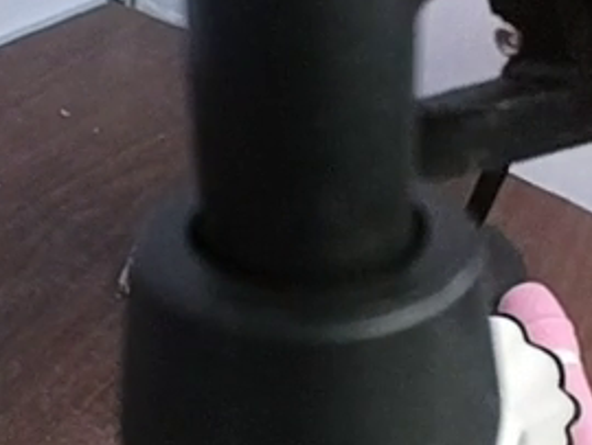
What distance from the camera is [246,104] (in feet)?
0.117

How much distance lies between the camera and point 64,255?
447 millimetres

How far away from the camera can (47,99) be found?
0.587 metres

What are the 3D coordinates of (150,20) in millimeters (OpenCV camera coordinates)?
(-155, -213, 753)

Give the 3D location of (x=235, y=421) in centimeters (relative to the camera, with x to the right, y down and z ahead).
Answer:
(-0.3, 1.1, 3.9)

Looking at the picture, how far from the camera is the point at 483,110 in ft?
0.341

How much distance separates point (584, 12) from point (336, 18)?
95 millimetres

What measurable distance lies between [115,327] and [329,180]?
0.394 meters

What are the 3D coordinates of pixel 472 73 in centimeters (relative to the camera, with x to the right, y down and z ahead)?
(17.1, -14.5, 69.2)

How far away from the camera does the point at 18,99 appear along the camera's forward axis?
0.579 metres

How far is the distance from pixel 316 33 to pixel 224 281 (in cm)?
1.4

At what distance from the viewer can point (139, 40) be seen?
0.710m

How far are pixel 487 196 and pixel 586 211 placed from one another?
214 millimetres

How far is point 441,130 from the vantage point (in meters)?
0.099

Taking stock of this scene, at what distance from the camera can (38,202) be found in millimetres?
483

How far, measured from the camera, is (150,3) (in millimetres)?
827
